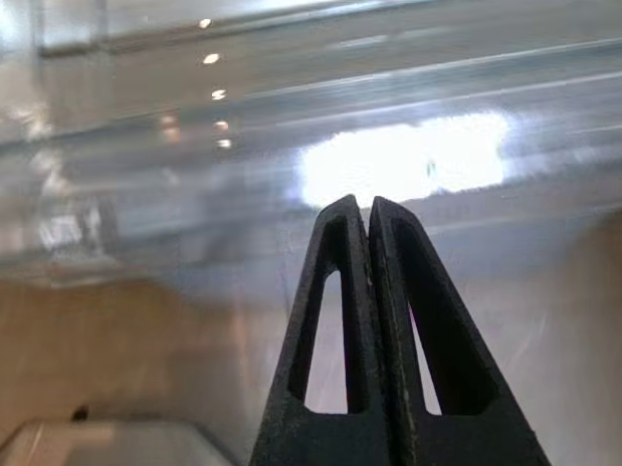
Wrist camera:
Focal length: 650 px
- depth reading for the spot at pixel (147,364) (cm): 118
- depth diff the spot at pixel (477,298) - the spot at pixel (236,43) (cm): 69
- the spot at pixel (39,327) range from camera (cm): 121
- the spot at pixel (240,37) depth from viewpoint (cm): 45
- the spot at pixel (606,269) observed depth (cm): 114
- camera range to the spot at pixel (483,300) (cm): 115
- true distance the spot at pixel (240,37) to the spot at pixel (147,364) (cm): 85
